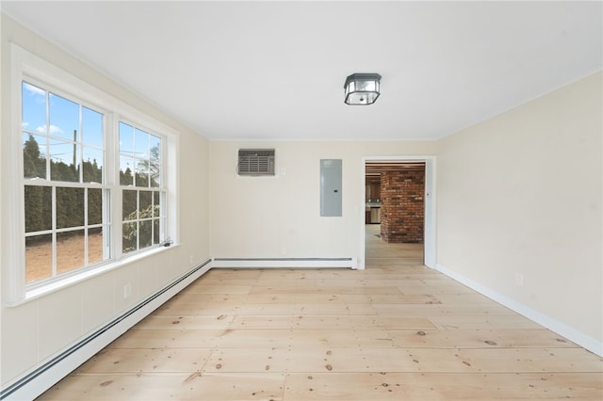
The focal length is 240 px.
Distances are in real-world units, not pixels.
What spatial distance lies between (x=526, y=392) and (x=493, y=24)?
2393mm

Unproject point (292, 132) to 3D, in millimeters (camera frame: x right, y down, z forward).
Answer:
(-145, -1109, 3822)

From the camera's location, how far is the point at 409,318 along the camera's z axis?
2545 mm

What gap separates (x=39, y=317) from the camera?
1.50 meters

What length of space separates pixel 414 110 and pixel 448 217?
2081mm

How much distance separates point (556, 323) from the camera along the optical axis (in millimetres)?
2252

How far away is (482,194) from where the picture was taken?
3.20 metres

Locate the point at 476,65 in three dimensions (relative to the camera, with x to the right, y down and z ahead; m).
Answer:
(1.37, -1.06, 1.84)

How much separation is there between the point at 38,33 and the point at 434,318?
406 cm

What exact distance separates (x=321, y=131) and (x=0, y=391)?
3813mm

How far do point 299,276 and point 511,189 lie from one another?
3.08 metres

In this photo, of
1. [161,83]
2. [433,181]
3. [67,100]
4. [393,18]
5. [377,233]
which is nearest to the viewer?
[393,18]

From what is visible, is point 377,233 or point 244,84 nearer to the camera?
point 244,84

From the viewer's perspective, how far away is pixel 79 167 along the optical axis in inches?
75.7

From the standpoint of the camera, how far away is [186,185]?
347cm

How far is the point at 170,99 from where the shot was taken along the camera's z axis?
2.54m

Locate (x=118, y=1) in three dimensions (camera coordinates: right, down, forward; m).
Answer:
(-0.98, -1.07, 1.26)

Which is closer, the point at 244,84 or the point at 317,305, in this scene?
the point at 244,84

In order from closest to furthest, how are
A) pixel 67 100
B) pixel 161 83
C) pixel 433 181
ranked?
pixel 67 100, pixel 161 83, pixel 433 181

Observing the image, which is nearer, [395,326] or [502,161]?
[395,326]

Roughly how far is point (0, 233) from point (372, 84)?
2.66m

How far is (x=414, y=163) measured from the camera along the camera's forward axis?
17.6 ft

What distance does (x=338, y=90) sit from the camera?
90.0 inches
